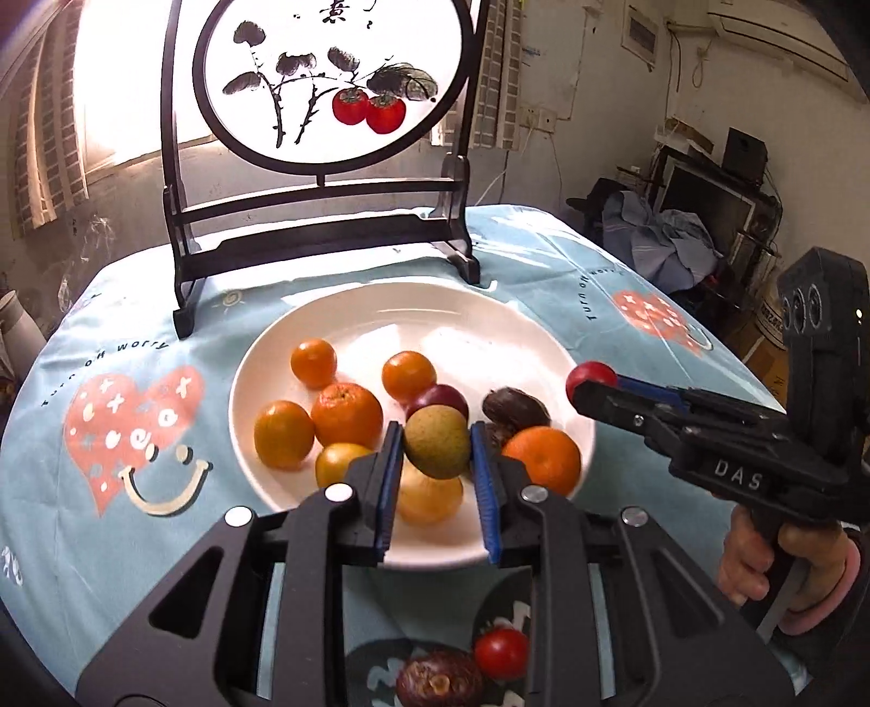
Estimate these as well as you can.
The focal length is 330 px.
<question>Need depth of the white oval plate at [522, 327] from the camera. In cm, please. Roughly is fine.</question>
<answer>approx. 30 cm</answer>
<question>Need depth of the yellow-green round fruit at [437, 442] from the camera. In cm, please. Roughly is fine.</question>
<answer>approx. 11 cm</answer>
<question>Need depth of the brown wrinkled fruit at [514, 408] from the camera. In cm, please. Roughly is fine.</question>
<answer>approx. 21 cm</answer>
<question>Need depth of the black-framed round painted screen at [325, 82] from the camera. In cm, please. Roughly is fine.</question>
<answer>approx. 25 cm</answer>
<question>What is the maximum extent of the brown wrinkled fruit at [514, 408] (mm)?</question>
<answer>approx. 48 mm</answer>
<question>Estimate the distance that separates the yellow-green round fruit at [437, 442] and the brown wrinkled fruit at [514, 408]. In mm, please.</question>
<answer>approx. 107 mm</answer>
